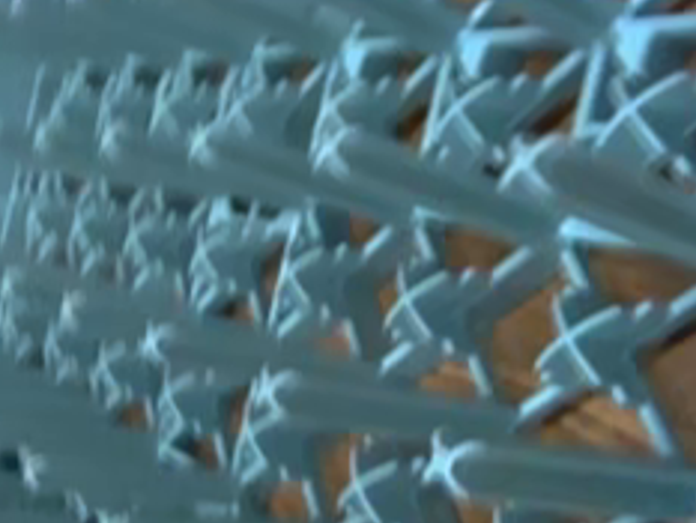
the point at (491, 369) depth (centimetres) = 27.5
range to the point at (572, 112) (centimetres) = 27.4
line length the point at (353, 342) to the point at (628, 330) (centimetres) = 9.9
